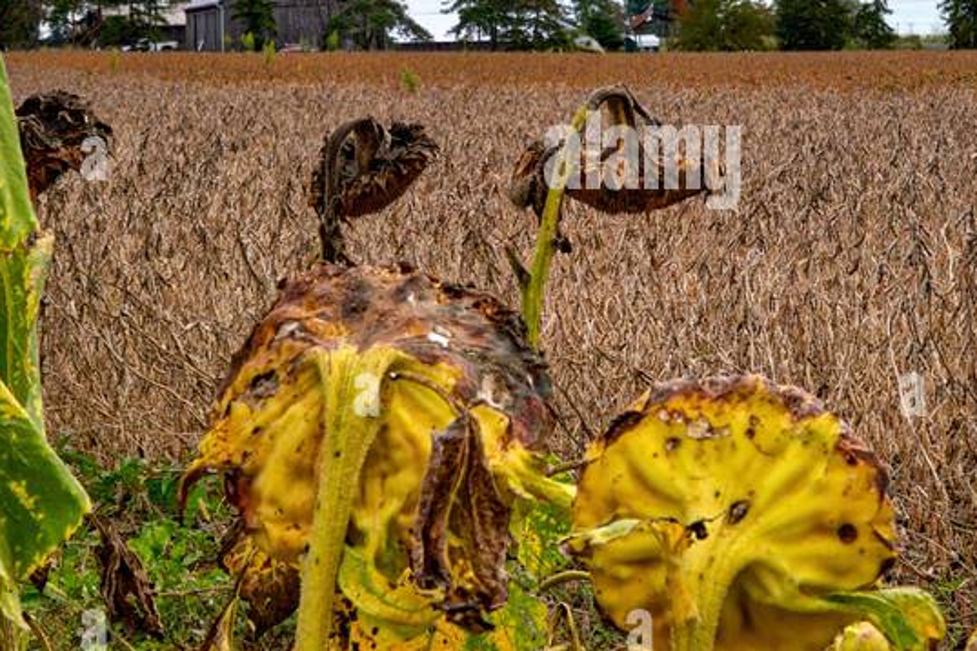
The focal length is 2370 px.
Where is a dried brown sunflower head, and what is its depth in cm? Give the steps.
Location: (408, 400)
Edge pixels: (186, 491), (517, 326)
Span in the image = sqrt((517 - 186)^2 + (491 - 326)^2) = 370 px
True span: about 28.0 cm
Distance = focal length * true span / span in the image = 2370 * 28.0 / 370 = 179.4 cm
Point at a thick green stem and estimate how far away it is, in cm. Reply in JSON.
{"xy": [332, 548], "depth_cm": 170.6}
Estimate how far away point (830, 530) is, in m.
1.632
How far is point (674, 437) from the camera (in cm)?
162.6
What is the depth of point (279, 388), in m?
1.806
